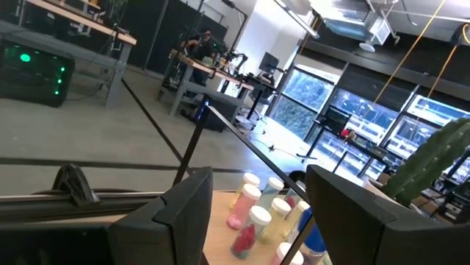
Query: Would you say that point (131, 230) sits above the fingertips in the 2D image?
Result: No
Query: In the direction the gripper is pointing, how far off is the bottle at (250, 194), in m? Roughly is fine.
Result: Approximately 0.17 m
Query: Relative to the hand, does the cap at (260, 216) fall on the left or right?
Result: Right
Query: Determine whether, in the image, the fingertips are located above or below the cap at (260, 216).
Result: Above
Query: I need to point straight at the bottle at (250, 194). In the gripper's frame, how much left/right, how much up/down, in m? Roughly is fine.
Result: 0.01 m to the right, 0.12 m down
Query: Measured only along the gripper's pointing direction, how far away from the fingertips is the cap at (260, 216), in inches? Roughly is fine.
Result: Approximately 5 in
